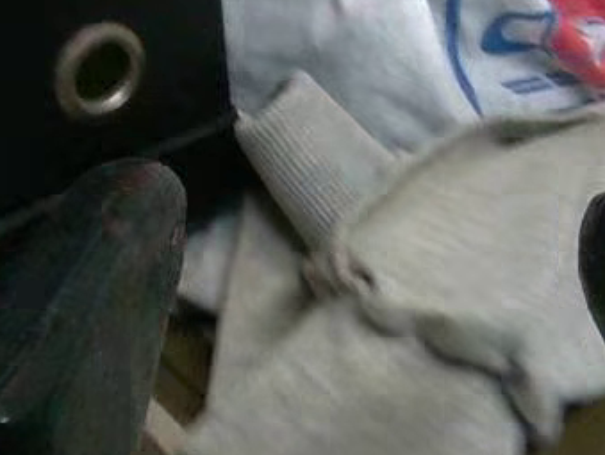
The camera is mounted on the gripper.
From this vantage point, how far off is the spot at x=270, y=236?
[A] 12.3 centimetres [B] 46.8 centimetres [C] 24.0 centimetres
[C]
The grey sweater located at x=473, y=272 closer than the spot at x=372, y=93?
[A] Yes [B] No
[A]
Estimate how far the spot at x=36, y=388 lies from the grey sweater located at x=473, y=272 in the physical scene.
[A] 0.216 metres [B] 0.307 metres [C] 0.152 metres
[C]
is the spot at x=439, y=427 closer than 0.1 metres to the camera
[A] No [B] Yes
[A]
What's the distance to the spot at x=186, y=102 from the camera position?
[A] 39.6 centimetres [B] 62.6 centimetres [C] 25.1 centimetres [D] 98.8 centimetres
[C]
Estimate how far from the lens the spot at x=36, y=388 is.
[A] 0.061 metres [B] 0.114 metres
[A]
